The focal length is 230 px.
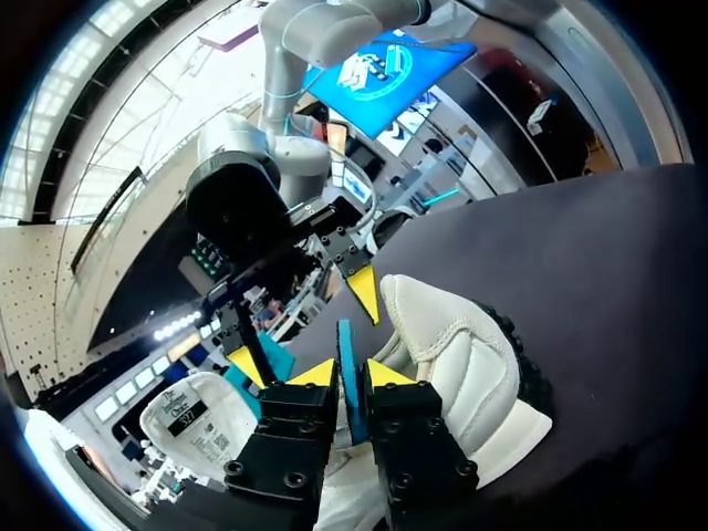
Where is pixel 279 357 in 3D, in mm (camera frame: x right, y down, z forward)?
(-215, 258, 640)

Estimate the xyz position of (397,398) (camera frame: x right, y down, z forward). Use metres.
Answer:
(0.017, 0.046, 0.074)

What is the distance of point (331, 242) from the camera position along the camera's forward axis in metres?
0.174

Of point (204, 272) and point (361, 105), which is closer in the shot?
point (361, 105)

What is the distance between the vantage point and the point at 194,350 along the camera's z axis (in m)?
4.914

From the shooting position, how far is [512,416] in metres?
0.079

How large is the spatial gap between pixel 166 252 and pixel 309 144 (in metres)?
6.624

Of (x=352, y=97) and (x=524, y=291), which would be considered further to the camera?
(x=352, y=97)

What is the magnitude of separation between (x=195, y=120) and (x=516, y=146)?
5548mm

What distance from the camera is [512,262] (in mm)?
218

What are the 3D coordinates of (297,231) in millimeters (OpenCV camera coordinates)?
(-43, -31, 180)

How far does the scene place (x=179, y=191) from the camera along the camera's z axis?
13.266 ft

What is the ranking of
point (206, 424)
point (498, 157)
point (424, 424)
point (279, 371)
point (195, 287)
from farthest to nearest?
point (195, 287)
point (498, 157)
point (279, 371)
point (206, 424)
point (424, 424)

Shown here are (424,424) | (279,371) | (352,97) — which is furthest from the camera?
(352,97)

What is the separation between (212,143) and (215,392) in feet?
0.873

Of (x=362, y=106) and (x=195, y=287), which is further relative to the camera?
(x=195, y=287)

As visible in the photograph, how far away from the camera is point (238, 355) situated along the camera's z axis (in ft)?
0.490

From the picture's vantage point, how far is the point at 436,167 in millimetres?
1936

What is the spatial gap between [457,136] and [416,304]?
3.320 meters

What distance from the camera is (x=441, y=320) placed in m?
0.088

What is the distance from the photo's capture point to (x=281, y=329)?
7.270 feet

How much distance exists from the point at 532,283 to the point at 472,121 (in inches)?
69.39

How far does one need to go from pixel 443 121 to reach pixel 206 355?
7.040 metres
